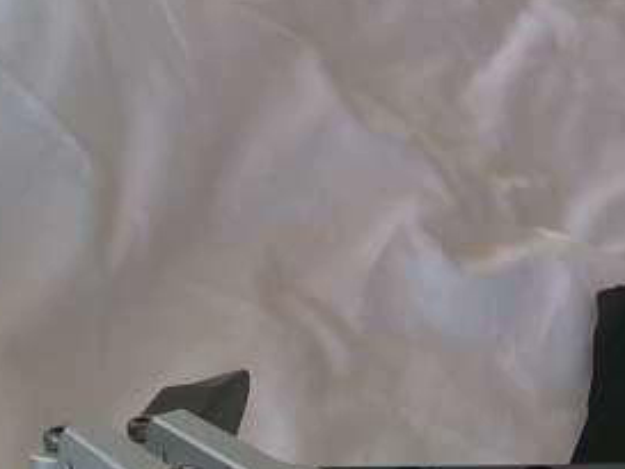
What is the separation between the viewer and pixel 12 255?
0.906ft

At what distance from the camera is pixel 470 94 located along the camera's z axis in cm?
61.1

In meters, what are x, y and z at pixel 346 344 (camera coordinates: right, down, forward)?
(0.014, 0.041, 0.342)

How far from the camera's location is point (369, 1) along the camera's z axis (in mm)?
623

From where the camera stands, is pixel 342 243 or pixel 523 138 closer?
pixel 342 243

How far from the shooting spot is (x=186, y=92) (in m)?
0.382

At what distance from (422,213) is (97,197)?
16.3 cm

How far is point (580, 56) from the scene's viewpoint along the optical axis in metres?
0.785

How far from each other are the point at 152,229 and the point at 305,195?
3.51 inches

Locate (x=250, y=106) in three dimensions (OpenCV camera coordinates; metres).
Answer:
(-0.027, -0.058, 0.409)

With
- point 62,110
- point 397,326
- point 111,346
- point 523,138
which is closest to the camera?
point 111,346

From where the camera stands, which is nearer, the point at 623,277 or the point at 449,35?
the point at 623,277

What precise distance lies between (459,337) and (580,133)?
333 mm

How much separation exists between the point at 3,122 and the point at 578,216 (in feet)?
1.198

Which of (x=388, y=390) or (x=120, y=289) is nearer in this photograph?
(x=120, y=289)

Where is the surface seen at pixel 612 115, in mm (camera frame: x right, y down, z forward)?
(244, -97, 711)

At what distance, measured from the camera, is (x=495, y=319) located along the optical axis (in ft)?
1.288

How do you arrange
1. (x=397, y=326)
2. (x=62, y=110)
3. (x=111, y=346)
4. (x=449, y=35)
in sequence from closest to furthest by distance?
(x=111, y=346)
(x=62, y=110)
(x=397, y=326)
(x=449, y=35)

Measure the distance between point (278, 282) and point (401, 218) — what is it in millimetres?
86

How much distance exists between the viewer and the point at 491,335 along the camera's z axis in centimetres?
38.4

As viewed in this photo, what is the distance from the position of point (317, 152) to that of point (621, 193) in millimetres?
283

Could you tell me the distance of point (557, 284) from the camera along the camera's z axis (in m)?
0.427

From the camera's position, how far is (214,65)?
40.9 cm
